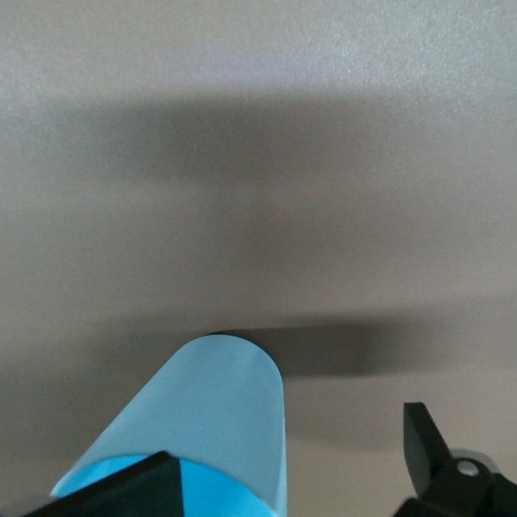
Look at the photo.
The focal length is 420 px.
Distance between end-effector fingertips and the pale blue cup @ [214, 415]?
approx. 0.035m
